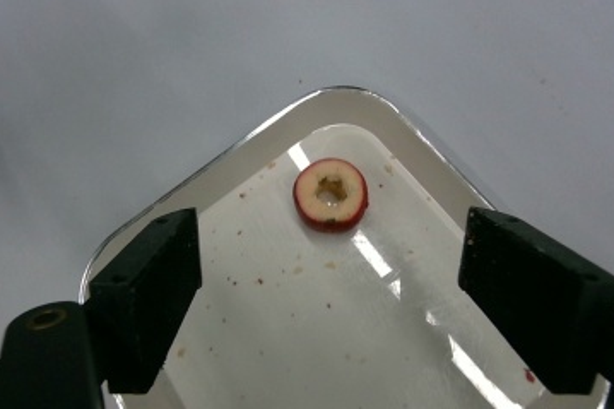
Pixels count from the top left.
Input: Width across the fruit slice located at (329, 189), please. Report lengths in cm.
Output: About 3cm across.
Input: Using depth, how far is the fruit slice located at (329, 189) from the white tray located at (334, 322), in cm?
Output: Straight line: 5cm.
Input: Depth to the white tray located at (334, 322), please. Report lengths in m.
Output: Estimated at 0.15m.
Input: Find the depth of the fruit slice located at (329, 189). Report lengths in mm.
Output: I'd say 147mm.
